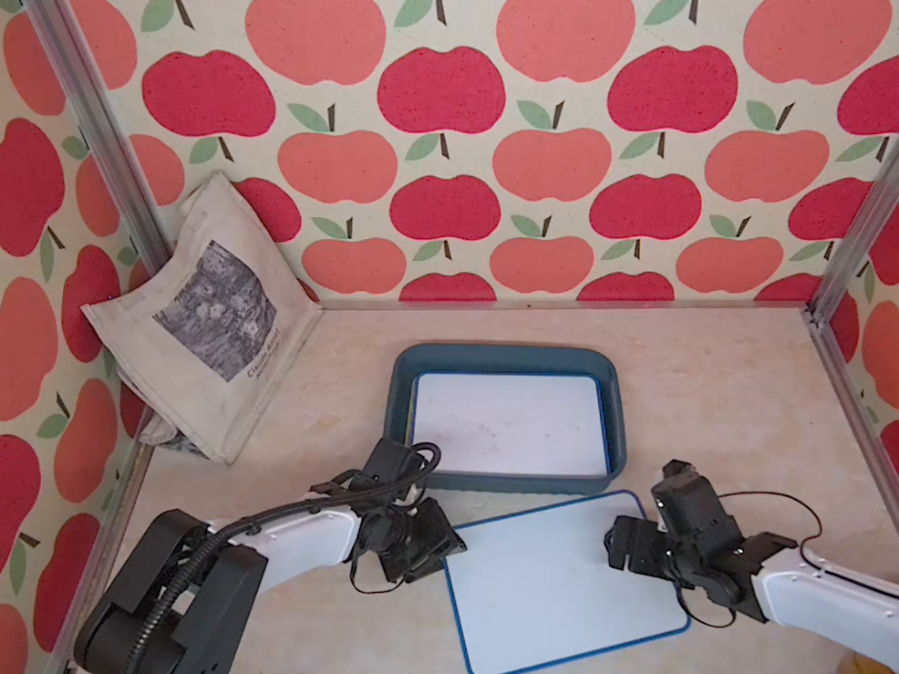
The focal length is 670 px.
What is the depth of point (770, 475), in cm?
100.4
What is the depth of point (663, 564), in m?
0.794
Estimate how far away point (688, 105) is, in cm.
99.9
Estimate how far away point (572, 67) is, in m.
0.953
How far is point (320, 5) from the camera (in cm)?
88.3
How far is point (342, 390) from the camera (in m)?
1.111
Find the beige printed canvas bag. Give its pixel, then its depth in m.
(201, 348), 1.041 m
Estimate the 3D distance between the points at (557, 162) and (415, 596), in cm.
68.6
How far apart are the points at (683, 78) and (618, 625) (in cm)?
76.7
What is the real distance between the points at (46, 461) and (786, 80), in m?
1.147
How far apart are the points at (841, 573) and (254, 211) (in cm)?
94.8
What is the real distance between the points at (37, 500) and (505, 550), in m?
0.620
